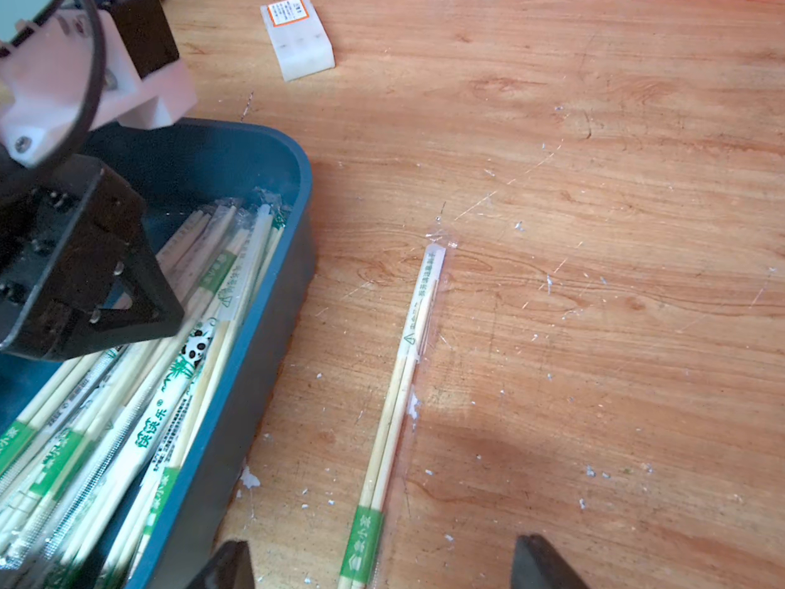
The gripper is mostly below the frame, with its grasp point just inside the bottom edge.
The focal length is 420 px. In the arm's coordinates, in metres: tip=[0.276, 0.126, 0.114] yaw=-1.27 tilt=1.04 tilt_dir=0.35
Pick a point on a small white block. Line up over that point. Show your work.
Small white block: at (300, 42)
Where the gripper would land: (403, 588)
Offset right in the image ≈ -0.082 m
Offset up in the image ≈ 0.384 m
Image right, in the arm's axes = (cos(yaw), sin(yaw)) = (cos(-1.27), sin(-1.27)) = (0.296, -0.955)
Image up, in the arm's axes = (-sin(yaw), cos(yaw)) = (0.955, 0.296)
Move = offset right × image right + offset up × image up = -0.082 × (0.296, -0.955) + 0.384 × (0.955, 0.296) = (0.342, 0.192) m
New position = tip + move = (0.276, 0.126) + (0.342, 0.192) = (0.618, 0.318) m
Distance to move = √(0.342² + 0.192²) = 0.392 m
Lined up before the move (within 0.02 m)? 0.392 ≥ 0.02, so no
